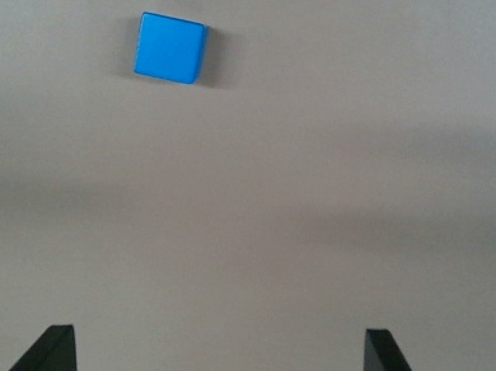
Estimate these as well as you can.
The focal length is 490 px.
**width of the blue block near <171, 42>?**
About 5.1 cm.

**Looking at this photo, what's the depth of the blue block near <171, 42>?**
About 39.0 cm.

